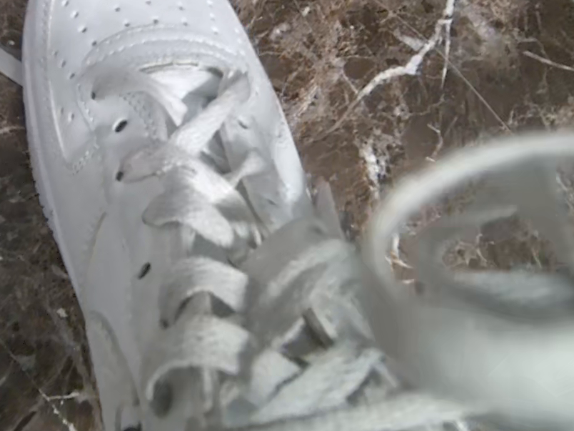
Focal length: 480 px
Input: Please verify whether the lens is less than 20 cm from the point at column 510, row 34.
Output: no
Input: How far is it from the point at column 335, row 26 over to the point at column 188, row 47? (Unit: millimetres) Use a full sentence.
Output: A string stretched from the point at column 335, row 26 to the point at column 188, row 47 would measure 146 mm.
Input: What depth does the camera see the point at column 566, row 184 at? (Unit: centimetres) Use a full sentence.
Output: The estimated depth of the point at column 566, row 184 from the camera is 32.9 cm.
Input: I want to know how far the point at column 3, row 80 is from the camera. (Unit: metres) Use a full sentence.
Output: Looking through the camera, the point at column 3, row 80 is about 0.171 m away.
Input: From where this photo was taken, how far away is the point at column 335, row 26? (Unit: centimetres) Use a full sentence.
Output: The point at column 335, row 26 is at a depth of 27.1 cm.
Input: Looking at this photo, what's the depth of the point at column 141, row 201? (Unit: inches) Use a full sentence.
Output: From the viewpoint of this photo, the point at column 141, row 201 is 4.4 in away.
